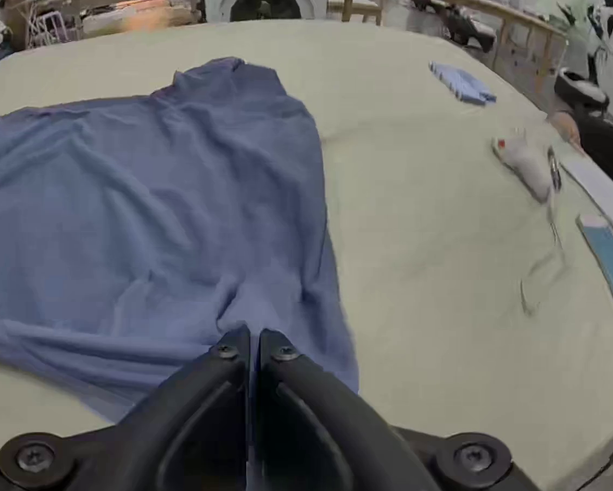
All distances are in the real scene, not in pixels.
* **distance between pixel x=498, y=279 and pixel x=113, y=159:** 41.9 cm.
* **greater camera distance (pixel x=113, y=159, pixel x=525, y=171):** Pixel x=525, y=171.
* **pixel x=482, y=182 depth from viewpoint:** 34.9 cm.
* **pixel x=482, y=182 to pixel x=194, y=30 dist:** 86.5 cm.
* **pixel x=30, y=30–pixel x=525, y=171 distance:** 521.7 cm.
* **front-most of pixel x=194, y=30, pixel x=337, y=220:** Pixel x=337, y=220.
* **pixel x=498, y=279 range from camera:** 26.2 cm.
